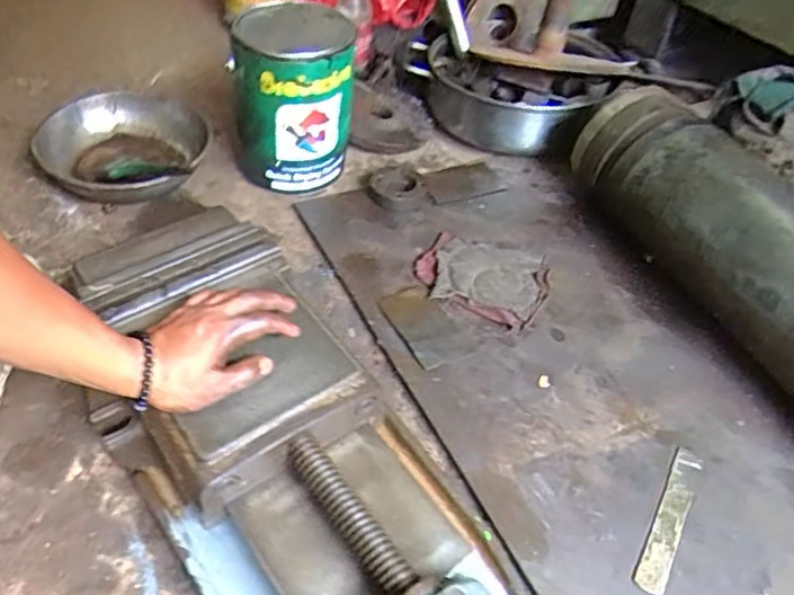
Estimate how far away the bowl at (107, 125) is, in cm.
96.0
